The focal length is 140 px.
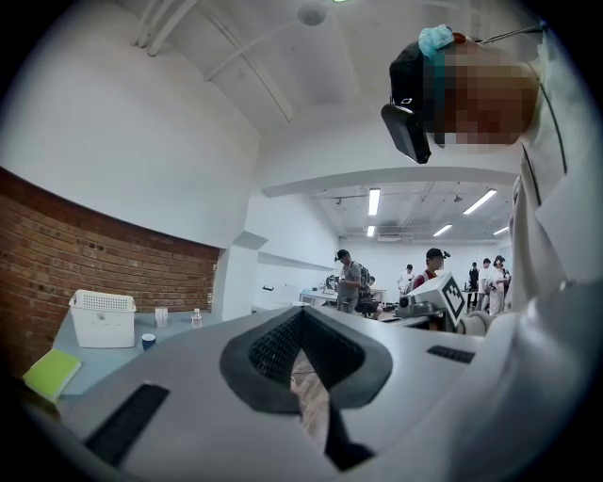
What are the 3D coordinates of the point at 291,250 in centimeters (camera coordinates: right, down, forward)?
(-18.4, 23.5, 252.2)

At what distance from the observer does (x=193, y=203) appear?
3.312 feet

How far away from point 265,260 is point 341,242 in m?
4.317

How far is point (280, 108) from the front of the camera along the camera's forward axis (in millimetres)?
1346

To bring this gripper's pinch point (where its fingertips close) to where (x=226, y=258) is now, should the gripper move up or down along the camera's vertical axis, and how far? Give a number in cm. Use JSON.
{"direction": "down", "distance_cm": 15.5}

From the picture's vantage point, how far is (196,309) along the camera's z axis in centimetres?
69.5

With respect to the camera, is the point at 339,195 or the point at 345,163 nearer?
the point at 345,163

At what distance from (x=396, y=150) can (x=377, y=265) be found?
495.8 cm

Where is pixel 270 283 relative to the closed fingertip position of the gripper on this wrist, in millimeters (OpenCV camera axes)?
(-514, 701, 2114)

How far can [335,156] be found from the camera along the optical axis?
46.95 inches

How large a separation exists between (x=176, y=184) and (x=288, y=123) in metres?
1.564

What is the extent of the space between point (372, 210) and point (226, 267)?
3281mm

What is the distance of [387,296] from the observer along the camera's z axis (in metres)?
4.544

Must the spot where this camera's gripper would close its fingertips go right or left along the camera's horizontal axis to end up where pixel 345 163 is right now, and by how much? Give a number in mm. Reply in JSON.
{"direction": "right", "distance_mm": 376}

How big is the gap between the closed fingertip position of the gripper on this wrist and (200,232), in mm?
1315

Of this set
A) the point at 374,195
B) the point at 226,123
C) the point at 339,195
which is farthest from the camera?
the point at 339,195

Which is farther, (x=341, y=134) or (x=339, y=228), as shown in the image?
(x=339, y=228)

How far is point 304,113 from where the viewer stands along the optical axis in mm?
1546

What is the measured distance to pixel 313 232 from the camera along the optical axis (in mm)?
3539

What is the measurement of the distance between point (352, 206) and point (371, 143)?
279.6 centimetres

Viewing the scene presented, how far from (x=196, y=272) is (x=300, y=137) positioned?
181.8 cm

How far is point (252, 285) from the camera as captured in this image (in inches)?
62.22

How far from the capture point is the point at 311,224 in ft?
11.197

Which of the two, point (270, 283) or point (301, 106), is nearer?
point (301, 106)

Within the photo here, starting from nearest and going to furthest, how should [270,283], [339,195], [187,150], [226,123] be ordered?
[187,150] < [226,123] < [270,283] < [339,195]

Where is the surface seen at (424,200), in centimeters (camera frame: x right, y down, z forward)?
(328.6, -101.7, 303.7)

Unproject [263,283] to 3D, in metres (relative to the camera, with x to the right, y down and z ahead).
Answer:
(-0.587, 0.703, 2.061)
